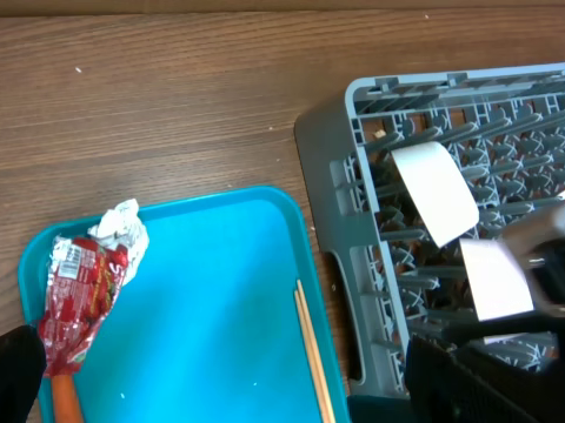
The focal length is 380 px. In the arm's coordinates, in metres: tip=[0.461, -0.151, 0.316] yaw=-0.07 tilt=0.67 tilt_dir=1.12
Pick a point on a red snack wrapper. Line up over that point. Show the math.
Red snack wrapper: pixel (87, 269)
Going straight down, the gripper lands at: (136, 291)
Offset right in the picture ≈ -0.049 m
Offset up in the picture ≈ 0.022 m
Picture right, in the arm's axes = (cos(yaw), sin(yaw)) = (cos(-0.07), sin(-0.07)) = (0.998, -0.070)
Picture up, in the arm's axes = (-sin(yaw), cos(yaw)) = (0.070, 0.998)
Move = offset right · picture right + offset up · picture up = -0.049 · (0.998, -0.070) + 0.022 · (0.070, 0.998) = (-0.047, 0.025) m
Target = tip + move = (0.461, -0.151) + (-0.047, 0.025) = (0.414, -0.126) m
Length of the move = √((-0.047)² + 0.025²) = 0.053 m
Lined up to begin with (within 0.02 m)? 0.053 ≥ 0.02, so no
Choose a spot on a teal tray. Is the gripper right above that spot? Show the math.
Teal tray: pixel (197, 360)
Going straight down, the gripper lands at: (136, 291)
Offset right in the picture ≈ 0.065 m
Offset up in the picture ≈ -0.072 m
Picture right, in the arm's axes = (cos(yaw), sin(yaw)) = (cos(-0.07), sin(-0.07)) = (0.998, -0.070)
Picture up, in the arm's axes = (-sin(yaw), cos(yaw)) = (0.070, 0.998)
Move = offset right · picture right + offset up · picture up = 0.065 · (0.998, -0.070) + (-0.072) · (0.070, 0.998) = (0.060, -0.076) m
Target = tip + move = (0.461, -0.151) + (0.060, -0.076) = (0.521, -0.227) m
Length of the move = √(0.060² + (-0.076)²) = 0.097 m
Lined up (within 0.02 m)? 0.097 ≥ 0.02, so no
